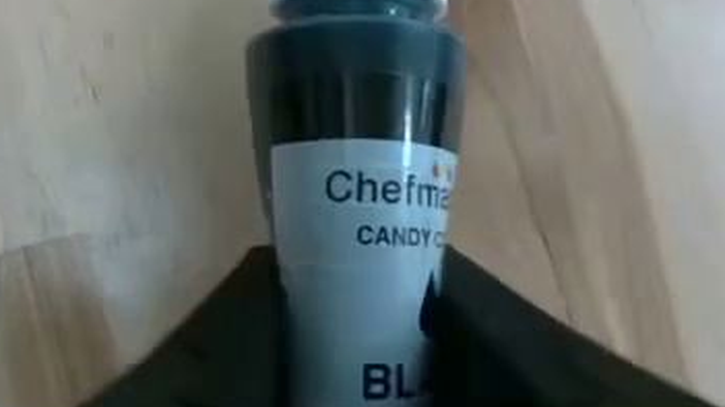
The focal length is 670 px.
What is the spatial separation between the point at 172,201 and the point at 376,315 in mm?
52

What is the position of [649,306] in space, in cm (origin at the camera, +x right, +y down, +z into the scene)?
(5.5, 2.0, 13.5)

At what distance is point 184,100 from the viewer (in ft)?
0.398

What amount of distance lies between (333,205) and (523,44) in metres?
0.065

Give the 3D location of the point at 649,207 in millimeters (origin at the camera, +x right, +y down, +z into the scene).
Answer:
(55, 1, 136)

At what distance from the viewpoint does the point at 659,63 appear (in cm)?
13.6

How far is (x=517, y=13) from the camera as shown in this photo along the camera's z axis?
132 millimetres

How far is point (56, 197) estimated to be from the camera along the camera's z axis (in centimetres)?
11.7

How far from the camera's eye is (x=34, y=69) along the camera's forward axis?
0.383 ft

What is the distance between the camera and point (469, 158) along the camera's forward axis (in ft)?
0.426

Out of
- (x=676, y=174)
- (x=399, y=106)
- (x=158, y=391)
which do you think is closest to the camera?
(x=158, y=391)

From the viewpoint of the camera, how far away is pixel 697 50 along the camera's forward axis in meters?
0.137

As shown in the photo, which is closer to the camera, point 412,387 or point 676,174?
point 412,387

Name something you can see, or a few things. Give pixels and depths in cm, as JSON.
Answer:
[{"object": "small dark bottle", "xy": [354, 195], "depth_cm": 8.6}]

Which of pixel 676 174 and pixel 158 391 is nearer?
pixel 158 391

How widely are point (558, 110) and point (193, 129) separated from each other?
0.229ft

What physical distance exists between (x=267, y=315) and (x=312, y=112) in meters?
0.026

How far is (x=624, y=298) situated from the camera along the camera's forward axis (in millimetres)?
135
